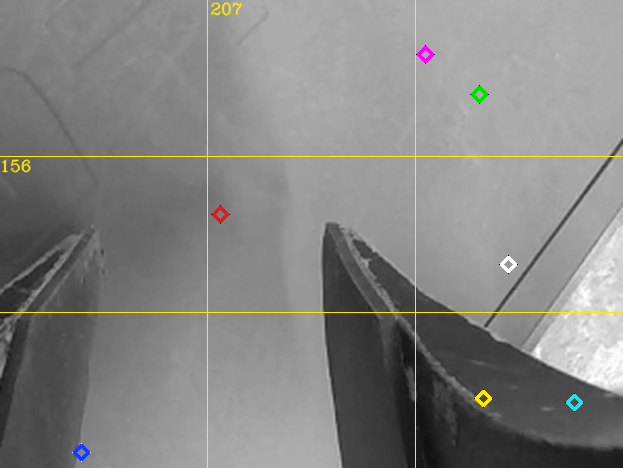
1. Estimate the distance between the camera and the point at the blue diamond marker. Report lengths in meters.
0.159 m
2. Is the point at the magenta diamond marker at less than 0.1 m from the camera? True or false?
False
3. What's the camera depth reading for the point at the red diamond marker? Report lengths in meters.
0.167 m
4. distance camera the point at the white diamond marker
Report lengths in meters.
0.223 m
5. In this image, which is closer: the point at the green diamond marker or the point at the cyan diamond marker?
The point at the cyan diamond marker
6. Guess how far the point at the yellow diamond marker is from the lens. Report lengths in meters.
0.081 m
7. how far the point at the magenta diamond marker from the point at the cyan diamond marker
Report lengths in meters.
0.125 m
